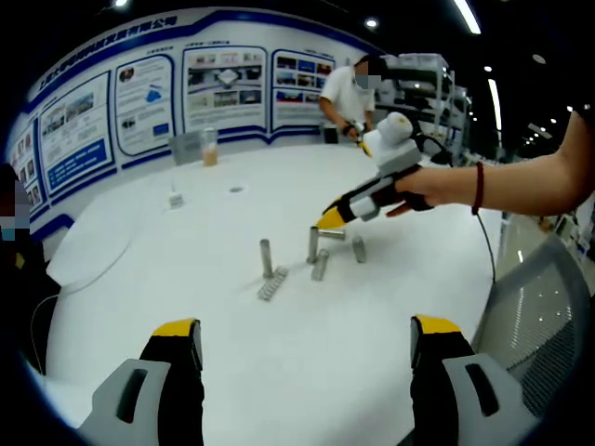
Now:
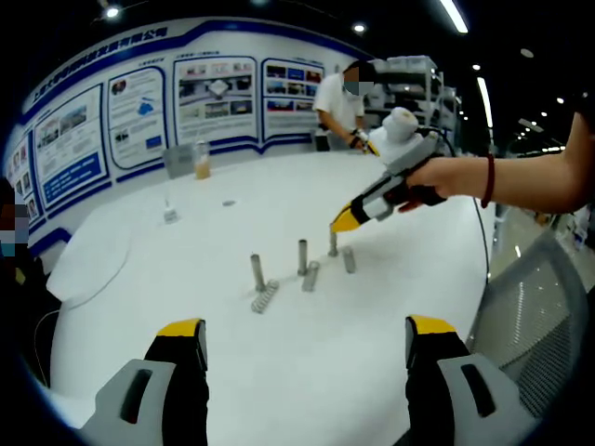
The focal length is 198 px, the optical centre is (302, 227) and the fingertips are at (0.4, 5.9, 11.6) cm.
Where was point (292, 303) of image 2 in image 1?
[300, 292]
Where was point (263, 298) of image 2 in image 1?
[271, 286]
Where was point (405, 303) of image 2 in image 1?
[413, 298]
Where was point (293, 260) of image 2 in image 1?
[303, 247]
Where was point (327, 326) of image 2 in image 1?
[336, 317]
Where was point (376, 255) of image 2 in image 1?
[387, 247]
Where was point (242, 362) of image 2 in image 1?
[245, 353]
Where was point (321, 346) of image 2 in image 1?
[328, 337]
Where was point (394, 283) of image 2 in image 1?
[402, 278]
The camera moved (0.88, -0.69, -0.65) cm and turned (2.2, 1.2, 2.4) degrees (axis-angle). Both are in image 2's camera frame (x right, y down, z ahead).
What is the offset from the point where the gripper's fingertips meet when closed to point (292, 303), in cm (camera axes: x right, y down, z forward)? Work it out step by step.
In image 1: (300, 292)
Lens distortion: small
Without the rotation = (300, 292) rotated by (-2.2, -1.2, -2.4) degrees = (299, 301)
Disparity in x = 299 - 292 = 7 px, too small to triangulate
Estimated depth ≈ 24.5 cm
Right of the camera ≈ -1.3 cm
Down from the camera ≈ 9.9 cm
From the fingertips = (right, down, depth) - fingertips = (-1.3, 9.9, 24.5) - (0.4, 5.9, 11.6) = (-1.7, 4.0, 12.9) cm
Between the fingers? no
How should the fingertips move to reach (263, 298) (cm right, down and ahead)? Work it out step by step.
In image 1: (271, 286)
Lens distortion: small
Without the rotation = (271, 286) rotated by (-2.2, -1.2, -2.4) degrees = (269, 296)
Disparity in x = 269 - 263 = 6 px, too small to triangulate
Estimated depth ≈ 24.6 cm
Right of the camera ≈ -5.1 cm
Down from the camera ≈ 9.4 cm
From the fingertips = (right, down, depth) - fingertips = (-5.1, 9.4, 24.6) - (0.4, 5.9, 11.6) = (-5.5, 3.5, 13.0) cm
Between the fingers? no
